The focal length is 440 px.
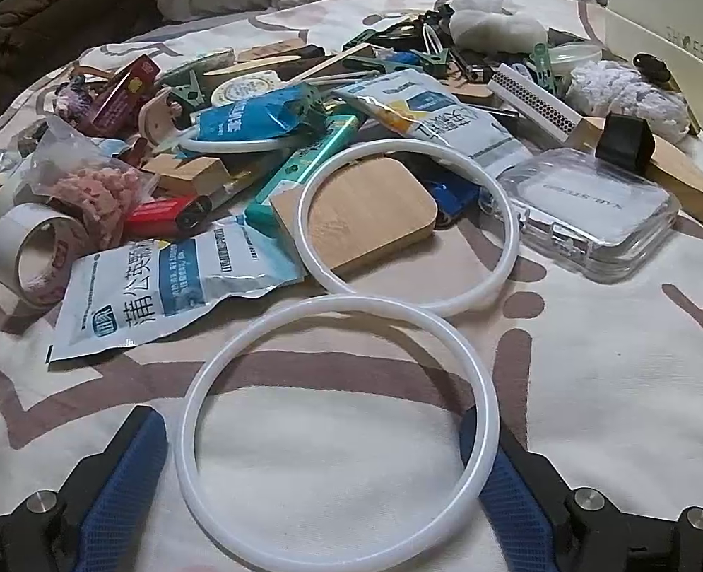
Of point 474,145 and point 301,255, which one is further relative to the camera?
point 474,145

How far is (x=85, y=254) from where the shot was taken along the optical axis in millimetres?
173

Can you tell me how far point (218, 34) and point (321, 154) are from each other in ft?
1.572

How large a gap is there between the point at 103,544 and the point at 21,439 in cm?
7.2

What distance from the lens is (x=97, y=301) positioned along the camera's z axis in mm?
142

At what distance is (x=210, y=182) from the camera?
181 mm

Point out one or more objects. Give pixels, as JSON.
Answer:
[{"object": "clear case", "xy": [586, 213]}, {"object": "white ring", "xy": [335, 439]}]

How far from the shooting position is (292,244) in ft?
0.513

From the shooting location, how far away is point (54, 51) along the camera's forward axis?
57.5 centimetres

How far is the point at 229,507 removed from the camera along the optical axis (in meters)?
0.090

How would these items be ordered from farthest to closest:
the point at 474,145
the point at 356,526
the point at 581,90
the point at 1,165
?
the point at 1,165 → the point at 581,90 → the point at 474,145 → the point at 356,526

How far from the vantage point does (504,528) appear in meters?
0.077

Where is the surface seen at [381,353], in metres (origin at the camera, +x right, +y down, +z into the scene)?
(0.008, 0.019, 0.121)

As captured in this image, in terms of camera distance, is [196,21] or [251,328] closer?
[251,328]

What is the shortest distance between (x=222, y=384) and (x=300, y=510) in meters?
0.045

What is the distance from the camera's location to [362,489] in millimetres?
91

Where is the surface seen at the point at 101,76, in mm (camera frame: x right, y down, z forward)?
(-253, -221, 359)

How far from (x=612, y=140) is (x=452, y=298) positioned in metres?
0.122
